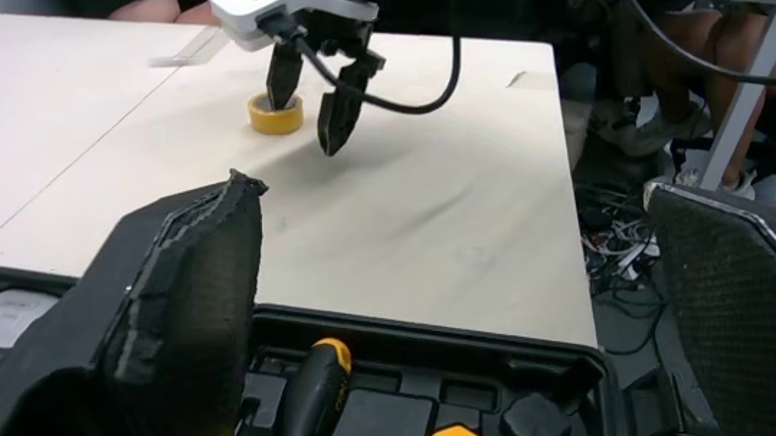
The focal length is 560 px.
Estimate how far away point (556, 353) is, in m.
0.255
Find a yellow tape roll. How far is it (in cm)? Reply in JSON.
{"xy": [267, 121], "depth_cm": 46.4}
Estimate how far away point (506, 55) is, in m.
0.623
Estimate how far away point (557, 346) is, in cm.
25.5
